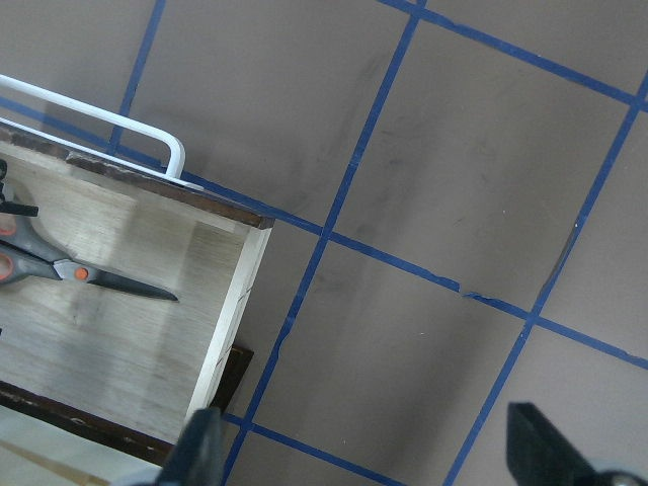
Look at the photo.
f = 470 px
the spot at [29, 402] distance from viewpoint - 31.8 cm.
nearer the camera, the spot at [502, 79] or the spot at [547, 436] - The spot at [547, 436].
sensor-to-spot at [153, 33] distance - 48.0 cm.
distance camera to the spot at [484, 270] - 49.8 cm.
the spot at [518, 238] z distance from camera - 49.1 cm.
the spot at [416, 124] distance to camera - 47.9 cm.
